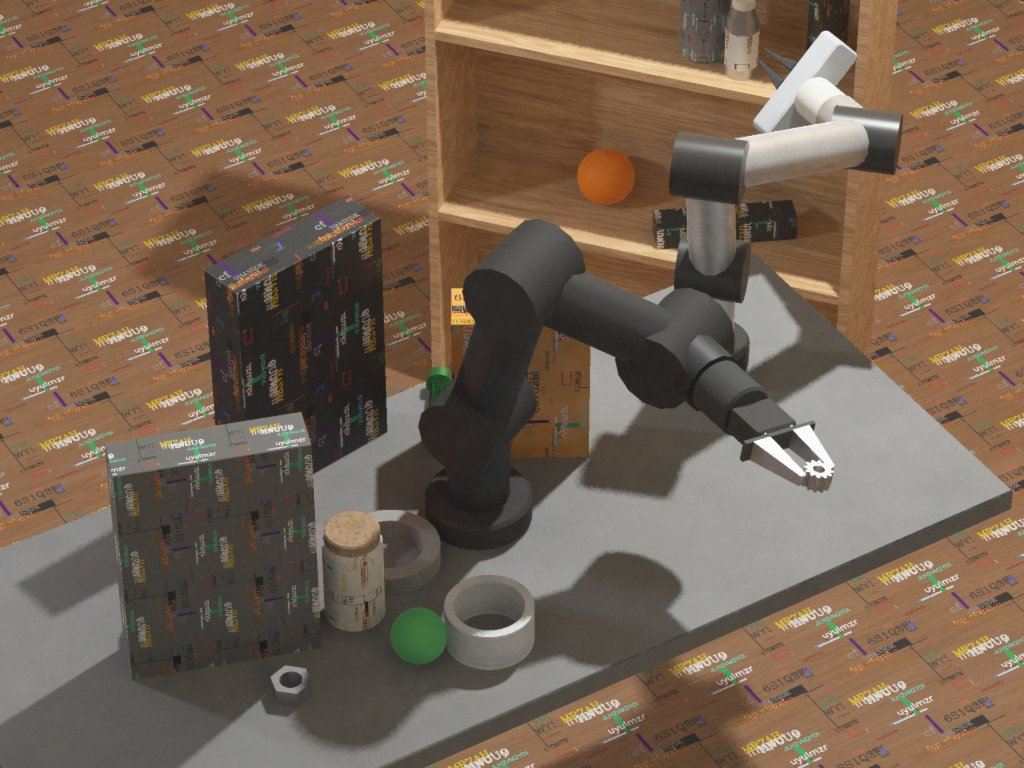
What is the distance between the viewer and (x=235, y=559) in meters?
3.750

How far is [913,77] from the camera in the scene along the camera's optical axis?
19.181ft

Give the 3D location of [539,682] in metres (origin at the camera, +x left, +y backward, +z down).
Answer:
(-0.029, -3.820, 0.313)

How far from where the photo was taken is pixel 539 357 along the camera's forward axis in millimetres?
3999

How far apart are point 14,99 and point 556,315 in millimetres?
2244

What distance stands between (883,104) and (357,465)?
110.7cm

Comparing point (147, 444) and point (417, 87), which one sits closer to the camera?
point (147, 444)

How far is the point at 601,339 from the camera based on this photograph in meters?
3.789

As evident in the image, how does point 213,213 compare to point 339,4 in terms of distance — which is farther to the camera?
point 339,4

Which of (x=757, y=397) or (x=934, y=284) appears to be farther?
(x=934, y=284)

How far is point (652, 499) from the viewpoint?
13.256 feet

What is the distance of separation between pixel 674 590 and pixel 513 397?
27.8 centimetres

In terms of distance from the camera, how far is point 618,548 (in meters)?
3.979

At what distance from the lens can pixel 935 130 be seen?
573.6 centimetres

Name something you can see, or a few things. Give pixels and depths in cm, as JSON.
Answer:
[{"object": "gear", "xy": [818, 476], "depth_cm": 368.2}]

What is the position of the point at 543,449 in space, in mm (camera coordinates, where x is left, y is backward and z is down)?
(-35, -4086, 73)

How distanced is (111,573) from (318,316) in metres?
0.358

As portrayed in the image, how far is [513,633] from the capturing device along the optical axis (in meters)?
3.811
